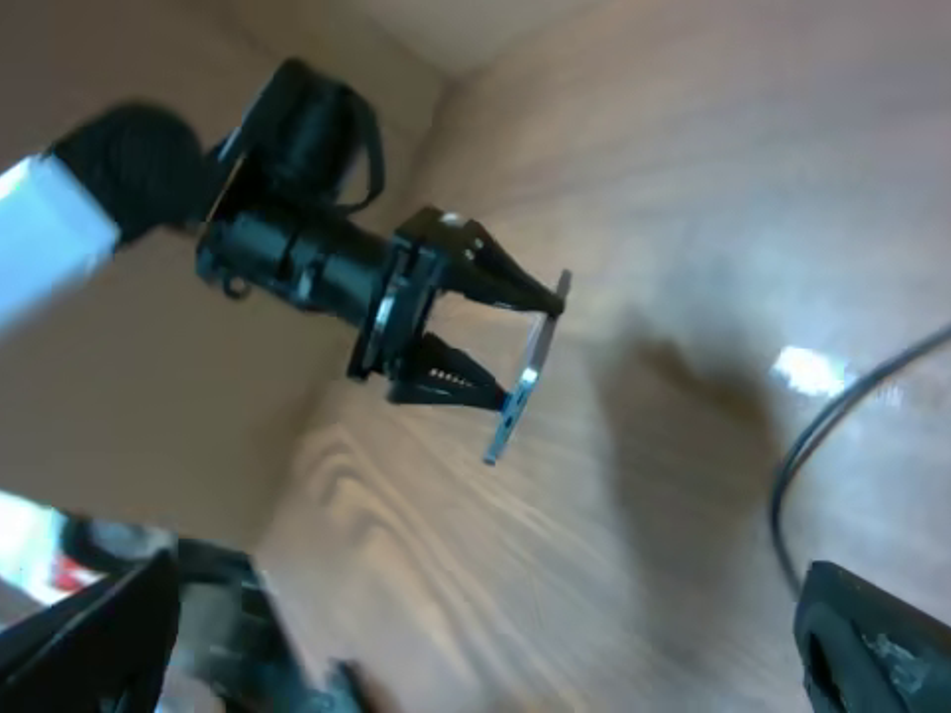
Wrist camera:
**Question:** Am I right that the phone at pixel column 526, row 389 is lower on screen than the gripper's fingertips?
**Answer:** no

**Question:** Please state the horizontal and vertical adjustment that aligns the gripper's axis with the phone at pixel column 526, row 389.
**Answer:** 1.7 cm right, then 8.1 cm down

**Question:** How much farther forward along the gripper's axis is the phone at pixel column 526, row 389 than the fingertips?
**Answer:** 22.0 cm

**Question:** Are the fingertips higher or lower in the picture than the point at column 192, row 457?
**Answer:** lower

